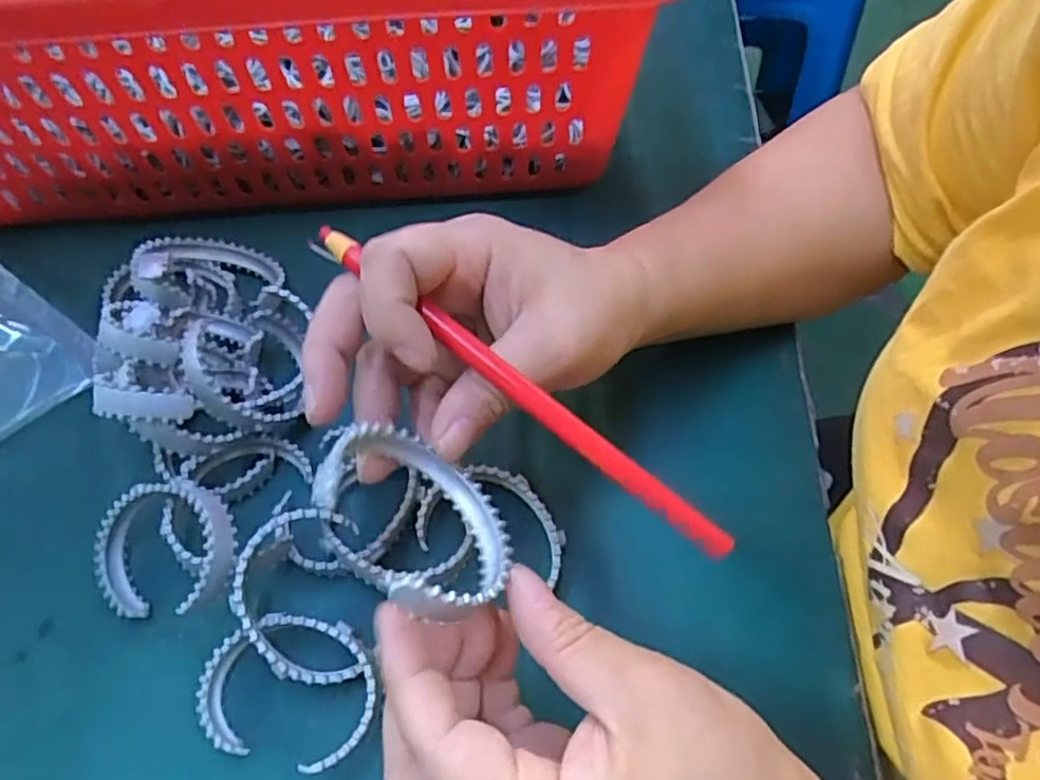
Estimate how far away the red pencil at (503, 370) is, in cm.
23.3
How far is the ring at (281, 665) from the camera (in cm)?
26.5
